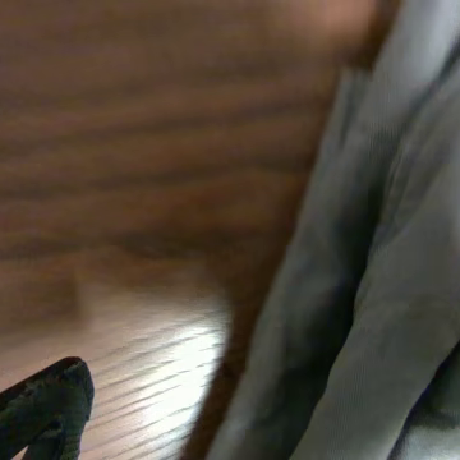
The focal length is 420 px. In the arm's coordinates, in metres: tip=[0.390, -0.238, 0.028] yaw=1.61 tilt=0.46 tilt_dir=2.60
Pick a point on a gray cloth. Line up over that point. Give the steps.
Gray cloth: at (449, 134)
Going straight down, the gripper lands at: (258, 333)
Gap right in the image: about 0.054 m
Gap up in the image: about 0.061 m
Image right, in the arm's axes = (cos(yaw), sin(yaw)) = (cos(1.61), sin(1.61)) = (-0.039, 0.999)
Image up, in the arm's axes = (-sin(yaw), cos(yaw)) = (-0.999, -0.039)
Move = gap right * image right + gap up * image up = 0.054 * (-0.039, 0.999) + 0.061 * (-0.999, -0.039) = (-0.063, 0.052) m
New position = tip + move = (0.390, -0.238) + (-0.063, 0.052) = (0.327, -0.186) m
Length of the move = sqrt((-0.063)^2 + 0.052^2) = 0.082 m
Lined up already (within 0.02 m)? 0.082 >= 0.02, so no
